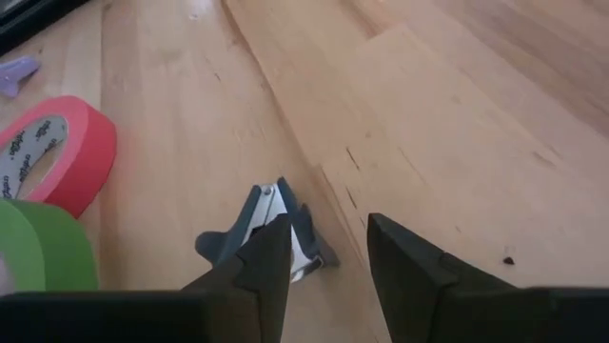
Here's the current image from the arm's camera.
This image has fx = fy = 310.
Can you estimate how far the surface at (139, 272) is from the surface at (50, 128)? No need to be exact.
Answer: 168 millimetres
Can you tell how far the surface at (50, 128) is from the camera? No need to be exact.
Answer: 250 millimetres
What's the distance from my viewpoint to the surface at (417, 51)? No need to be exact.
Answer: 178 millimetres
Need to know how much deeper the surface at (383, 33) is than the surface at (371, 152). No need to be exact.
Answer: 36 millimetres
